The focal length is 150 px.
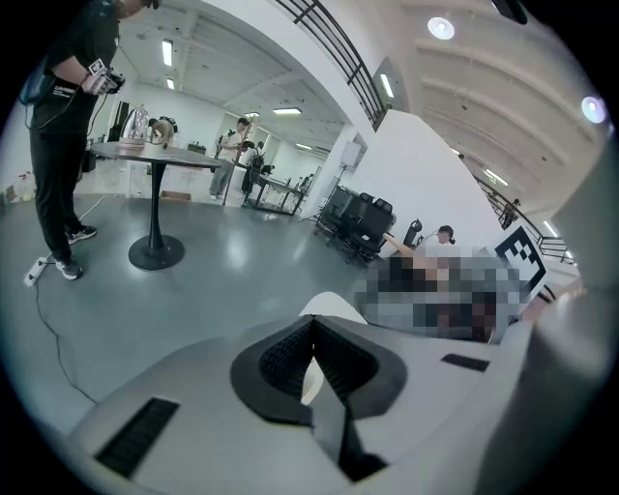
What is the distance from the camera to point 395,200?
9.081 feet

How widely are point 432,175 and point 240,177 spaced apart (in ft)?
15.55

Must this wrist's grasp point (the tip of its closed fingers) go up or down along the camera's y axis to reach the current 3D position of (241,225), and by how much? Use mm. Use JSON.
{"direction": "up", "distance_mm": 317}

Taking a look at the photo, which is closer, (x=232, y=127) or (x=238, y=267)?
(x=238, y=267)

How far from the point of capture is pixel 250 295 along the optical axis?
95.1 cm

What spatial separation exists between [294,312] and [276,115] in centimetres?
563.4

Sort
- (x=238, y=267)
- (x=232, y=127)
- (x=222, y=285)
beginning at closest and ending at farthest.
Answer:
1. (x=222, y=285)
2. (x=238, y=267)
3. (x=232, y=127)

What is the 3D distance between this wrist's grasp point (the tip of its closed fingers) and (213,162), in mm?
975

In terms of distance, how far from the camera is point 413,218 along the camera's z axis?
101.07 inches

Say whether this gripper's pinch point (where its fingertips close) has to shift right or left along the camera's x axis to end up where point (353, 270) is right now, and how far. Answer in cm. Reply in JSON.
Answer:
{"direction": "right", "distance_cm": 63.3}

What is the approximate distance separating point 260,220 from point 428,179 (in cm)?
330.5

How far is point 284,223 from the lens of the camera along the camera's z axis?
239.9cm

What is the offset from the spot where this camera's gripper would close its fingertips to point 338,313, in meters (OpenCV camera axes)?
(0.058, 0.106, 0.220)

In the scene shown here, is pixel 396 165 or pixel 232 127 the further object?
pixel 232 127

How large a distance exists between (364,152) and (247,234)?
389.5 cm

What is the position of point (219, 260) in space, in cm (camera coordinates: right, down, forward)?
(-72.9, 10.6, 105.4)

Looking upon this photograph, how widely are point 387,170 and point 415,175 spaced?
626 millimetres

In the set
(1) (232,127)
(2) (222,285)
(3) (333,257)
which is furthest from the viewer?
(1) (232,127)

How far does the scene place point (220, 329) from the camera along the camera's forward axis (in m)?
0.66

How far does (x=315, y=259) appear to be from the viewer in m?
1.85

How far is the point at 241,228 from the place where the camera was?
161.4cm

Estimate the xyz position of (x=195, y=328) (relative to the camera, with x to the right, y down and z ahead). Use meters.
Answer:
(-0.593, 0.420, 0.584)

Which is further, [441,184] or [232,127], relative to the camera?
[232,127]

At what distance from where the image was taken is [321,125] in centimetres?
339.7

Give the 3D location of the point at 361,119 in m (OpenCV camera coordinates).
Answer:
(1.059, -2.673, 2.375)

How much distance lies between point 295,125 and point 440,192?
185.92 inches

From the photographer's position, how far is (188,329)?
55.6 centimetres
